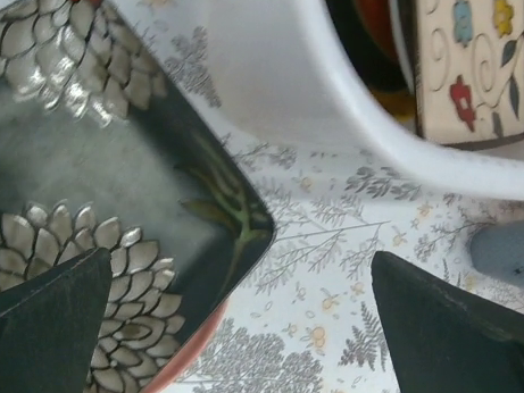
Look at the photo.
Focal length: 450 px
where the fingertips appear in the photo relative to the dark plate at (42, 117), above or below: below
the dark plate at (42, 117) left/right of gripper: left
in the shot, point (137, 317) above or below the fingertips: below
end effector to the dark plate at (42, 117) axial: 10.5 cm
